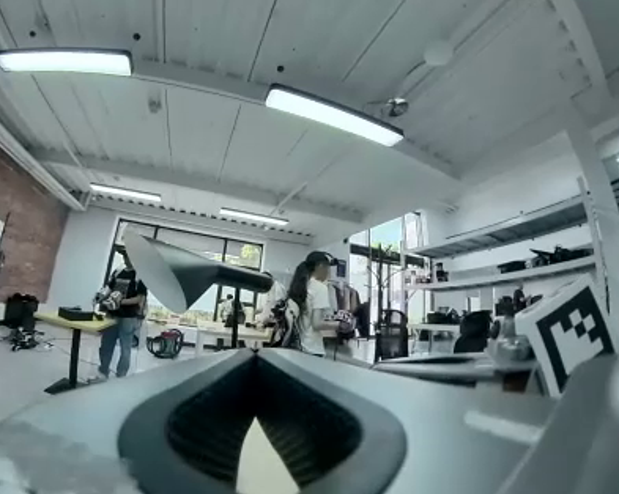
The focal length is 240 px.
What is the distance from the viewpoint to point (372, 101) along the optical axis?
172.7cm

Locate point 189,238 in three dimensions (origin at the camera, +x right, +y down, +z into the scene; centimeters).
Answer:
(-225.6, -14.3, 413.0)

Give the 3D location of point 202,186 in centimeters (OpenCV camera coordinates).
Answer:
(-139.2, -80.7, 285.3)

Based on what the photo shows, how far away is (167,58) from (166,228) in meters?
3.40

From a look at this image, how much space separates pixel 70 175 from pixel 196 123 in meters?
2.70

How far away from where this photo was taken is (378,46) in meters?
1.26

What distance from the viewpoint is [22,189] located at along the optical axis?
1.66 m

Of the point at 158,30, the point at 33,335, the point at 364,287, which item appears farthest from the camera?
the point at 364,287

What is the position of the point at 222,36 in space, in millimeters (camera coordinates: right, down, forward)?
(-467, -1337, 1110)

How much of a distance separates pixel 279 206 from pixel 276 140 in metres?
1.19

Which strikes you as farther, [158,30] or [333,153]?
[333,153]

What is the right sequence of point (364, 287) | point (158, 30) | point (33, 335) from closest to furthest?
point (158, 30) → point (33, 335) → point (364, 287)

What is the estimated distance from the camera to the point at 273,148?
234.1cm

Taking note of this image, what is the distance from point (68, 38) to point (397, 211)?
13.209 ft

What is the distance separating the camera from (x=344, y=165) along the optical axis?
265.2cm

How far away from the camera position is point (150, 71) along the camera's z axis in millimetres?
1129

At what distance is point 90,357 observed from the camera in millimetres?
1885

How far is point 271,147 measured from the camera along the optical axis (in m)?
2.31

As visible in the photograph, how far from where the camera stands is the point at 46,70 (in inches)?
26.05

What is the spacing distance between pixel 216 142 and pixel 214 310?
3.38 meters

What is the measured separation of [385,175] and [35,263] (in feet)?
17.02

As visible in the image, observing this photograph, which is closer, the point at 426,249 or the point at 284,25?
the point at 284,25
